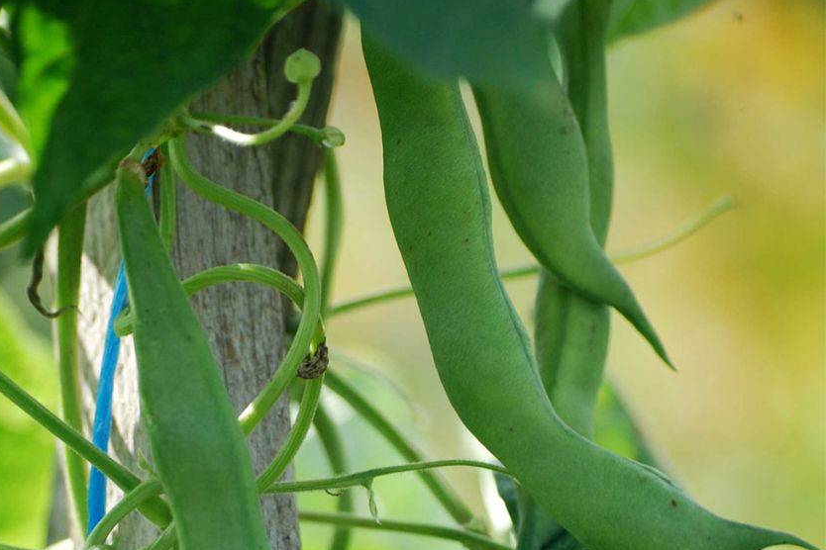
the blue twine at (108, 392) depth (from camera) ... 14 in
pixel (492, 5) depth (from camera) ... 9 in
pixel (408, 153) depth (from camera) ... 13 in
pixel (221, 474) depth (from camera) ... 12 in
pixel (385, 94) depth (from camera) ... 13 in
